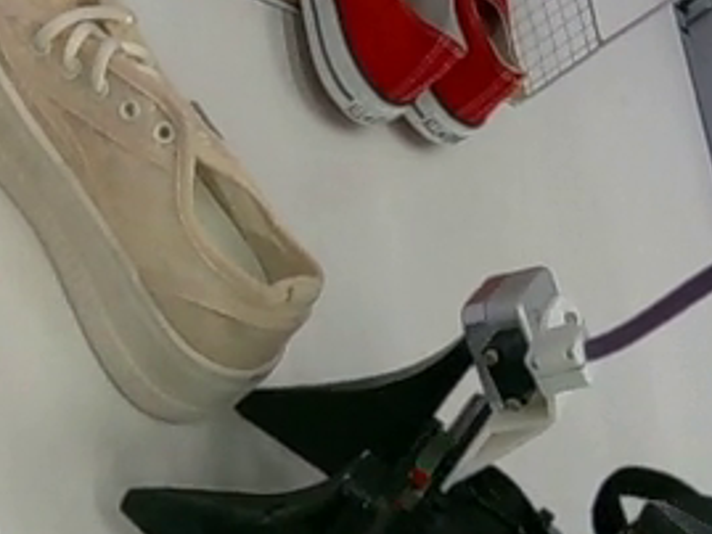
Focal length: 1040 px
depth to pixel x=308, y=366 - 21.0 in
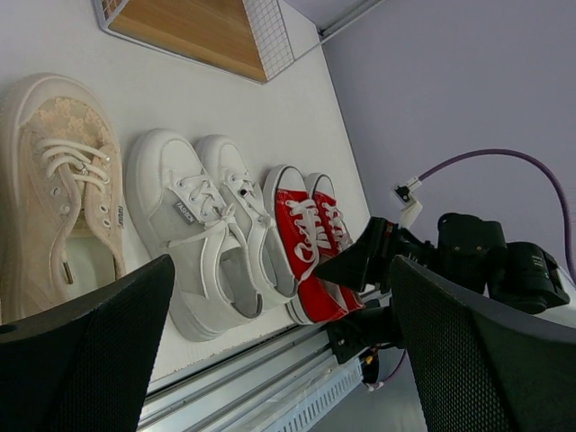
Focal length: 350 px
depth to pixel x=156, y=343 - 4.9 in
